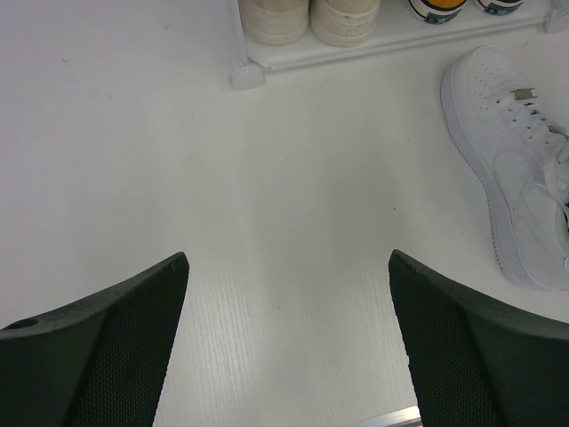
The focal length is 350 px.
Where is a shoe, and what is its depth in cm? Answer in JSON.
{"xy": [342, 22], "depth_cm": 38.7}
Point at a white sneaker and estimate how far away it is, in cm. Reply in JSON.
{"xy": [516, 150], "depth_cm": 33.7}
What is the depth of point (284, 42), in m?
0.409
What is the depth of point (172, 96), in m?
0.418
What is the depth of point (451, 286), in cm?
10.2
